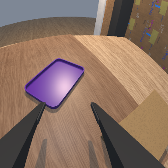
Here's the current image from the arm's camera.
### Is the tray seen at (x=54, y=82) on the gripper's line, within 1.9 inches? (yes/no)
yes

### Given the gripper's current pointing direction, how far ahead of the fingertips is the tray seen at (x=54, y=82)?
approx. 9.8 centimeters

